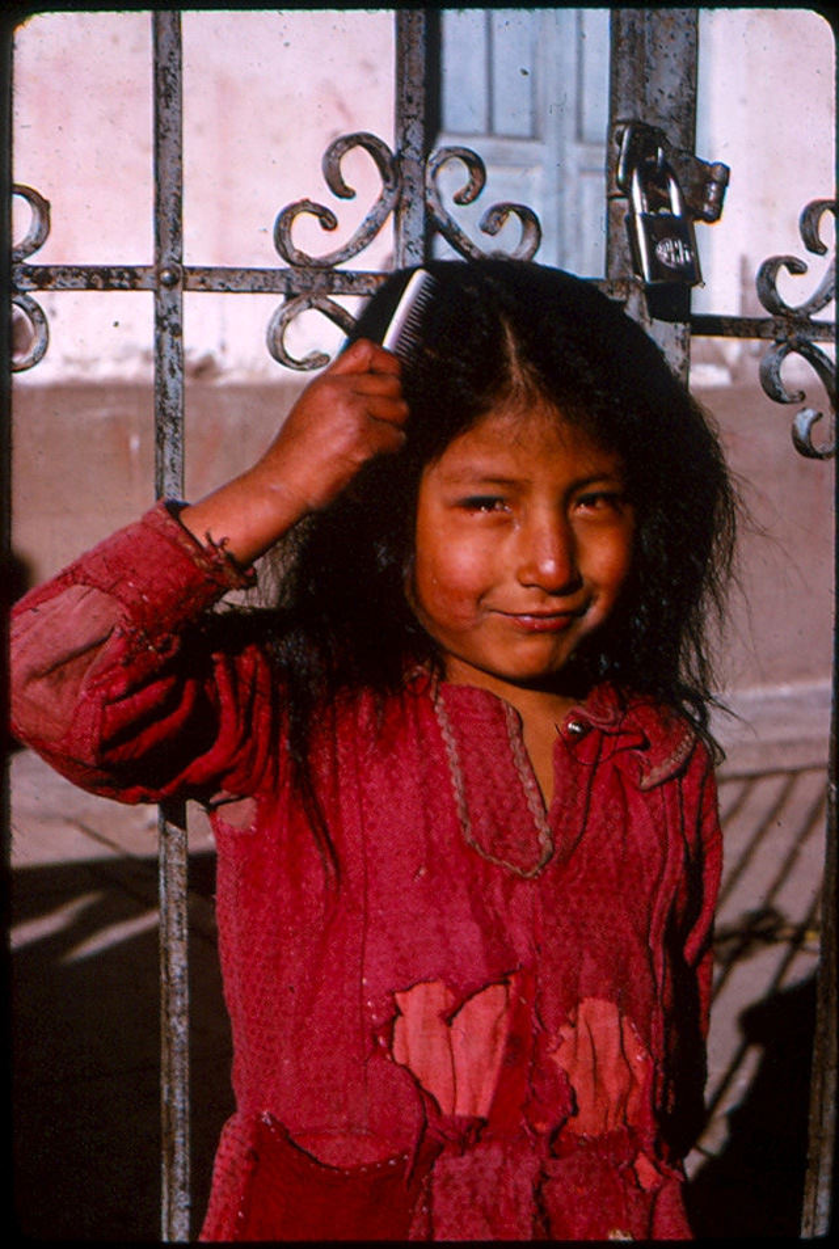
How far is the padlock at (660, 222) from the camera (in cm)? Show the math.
Opposite edges: (651, 157), (672, 286)
True size: about 6.6 cm
Apparent size = sqrt((672 - 651)^2 + (286 - 157)^2) = 131 px
Focal length: about 3480 px
Depth = focal length * true size / apparent size = 3480 * 6.6 / 131 = 175.3 cm
